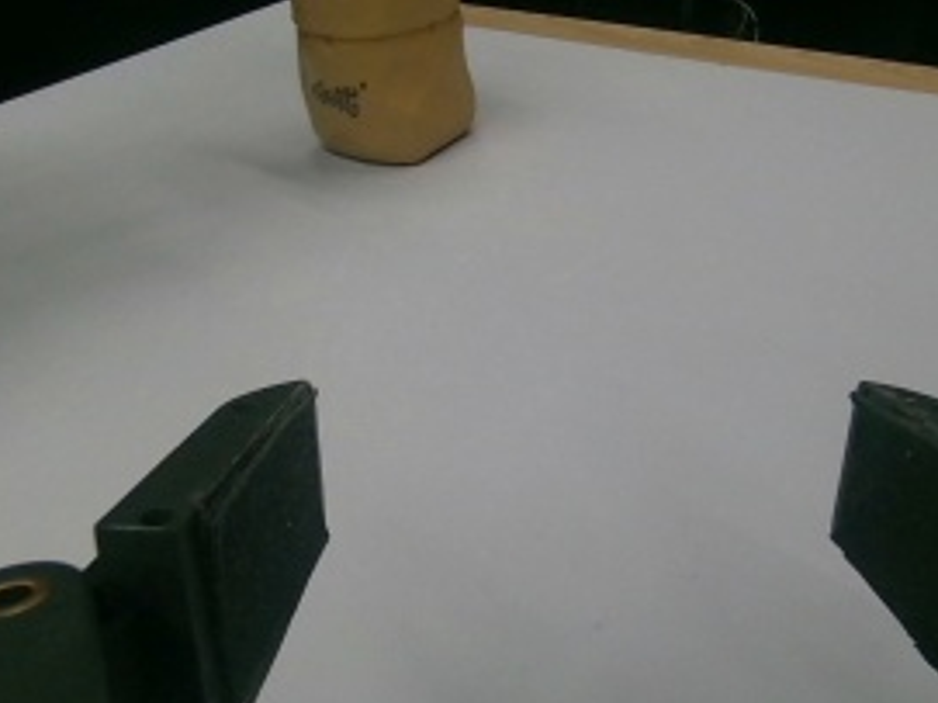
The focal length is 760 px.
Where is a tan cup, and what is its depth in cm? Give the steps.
Location: (382, 57)
Edge pixels: (302, 79), (469, 79)
Size in the image = 469 - 302 = 167 px
True size ≈ 7.7 cm
Distance = focal length × true size / size in the image = 760 × 7.7 / 167 = 35.0 cm
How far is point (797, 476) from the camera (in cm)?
19.1
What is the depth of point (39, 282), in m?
0.308
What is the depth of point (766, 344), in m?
0.232
